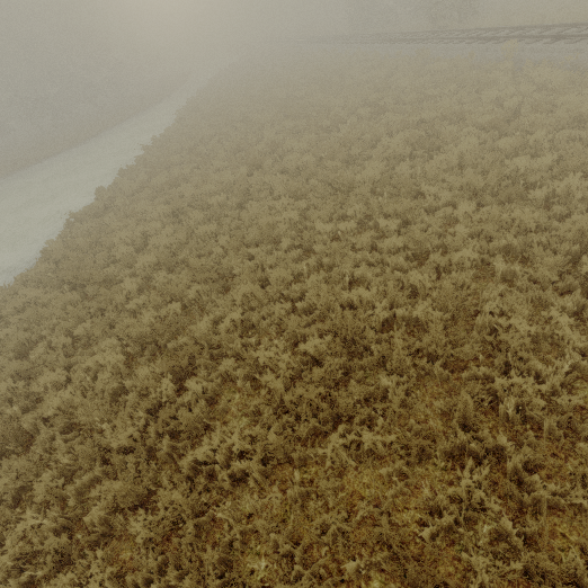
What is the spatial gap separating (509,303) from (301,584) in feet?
16.1

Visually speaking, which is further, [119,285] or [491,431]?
[119,285]

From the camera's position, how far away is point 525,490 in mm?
4031

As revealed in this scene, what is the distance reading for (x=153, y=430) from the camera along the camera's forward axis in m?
5.94

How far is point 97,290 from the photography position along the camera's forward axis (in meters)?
10.2

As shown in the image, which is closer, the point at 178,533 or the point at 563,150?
the point at 178,533

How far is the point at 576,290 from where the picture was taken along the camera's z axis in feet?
19.3

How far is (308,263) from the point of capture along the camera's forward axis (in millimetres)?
8751

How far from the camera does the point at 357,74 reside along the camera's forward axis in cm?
2136

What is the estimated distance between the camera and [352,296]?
21.7 feet

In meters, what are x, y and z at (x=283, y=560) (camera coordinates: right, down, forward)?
(-0.12, 3.12, 4.38)

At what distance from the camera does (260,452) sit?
16.7ft

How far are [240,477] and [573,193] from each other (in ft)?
27.2

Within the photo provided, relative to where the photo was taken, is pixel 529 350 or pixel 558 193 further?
pixel 558 193

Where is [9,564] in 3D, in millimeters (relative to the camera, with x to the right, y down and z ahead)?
(-3602, 3427, 4848)

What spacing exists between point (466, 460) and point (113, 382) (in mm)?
6262

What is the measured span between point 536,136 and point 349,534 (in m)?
10.2

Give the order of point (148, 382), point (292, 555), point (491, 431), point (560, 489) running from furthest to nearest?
point (148, 382), point (491, 431), point (292, 555), point (560, 489)

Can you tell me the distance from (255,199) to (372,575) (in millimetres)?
10144

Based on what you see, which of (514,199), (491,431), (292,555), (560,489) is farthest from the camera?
(514,199)
